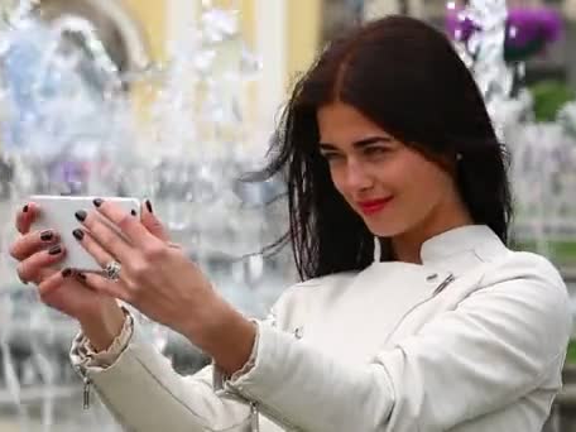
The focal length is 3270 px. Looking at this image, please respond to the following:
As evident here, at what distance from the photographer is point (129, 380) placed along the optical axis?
2.70m

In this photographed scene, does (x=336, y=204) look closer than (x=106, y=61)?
Yes

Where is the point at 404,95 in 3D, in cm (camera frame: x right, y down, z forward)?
(10, -10, 281)

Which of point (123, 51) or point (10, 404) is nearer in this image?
point (10, 404)

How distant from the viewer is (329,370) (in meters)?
2.54

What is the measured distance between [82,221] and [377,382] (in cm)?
29

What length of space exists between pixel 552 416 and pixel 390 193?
8.14 m

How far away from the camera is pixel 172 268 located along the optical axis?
240cm

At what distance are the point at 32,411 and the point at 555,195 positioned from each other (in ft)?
63.2

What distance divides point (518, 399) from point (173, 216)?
16.5 metres

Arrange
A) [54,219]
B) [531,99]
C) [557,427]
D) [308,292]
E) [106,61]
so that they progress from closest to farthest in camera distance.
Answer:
[54,219] < [308,292] < [557,427] < [106,61] < [531,99]

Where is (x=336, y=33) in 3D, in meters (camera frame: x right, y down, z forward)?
(0.05, -0.17, 3.10)

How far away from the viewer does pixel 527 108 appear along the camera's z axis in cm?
4167

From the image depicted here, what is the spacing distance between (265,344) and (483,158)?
601 mm

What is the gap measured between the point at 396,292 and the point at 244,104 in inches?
1199

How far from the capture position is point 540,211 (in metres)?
27.4

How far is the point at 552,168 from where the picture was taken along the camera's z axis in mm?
31690

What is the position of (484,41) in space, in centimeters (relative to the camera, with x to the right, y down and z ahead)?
(70, -63, 1174)

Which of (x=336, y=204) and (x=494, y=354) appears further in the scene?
(x=336, y=204)

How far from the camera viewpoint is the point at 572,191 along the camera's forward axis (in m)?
31.5

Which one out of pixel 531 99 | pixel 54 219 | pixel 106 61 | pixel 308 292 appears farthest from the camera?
pixel 531 99

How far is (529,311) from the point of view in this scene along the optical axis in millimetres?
2808

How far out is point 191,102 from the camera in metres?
23.7
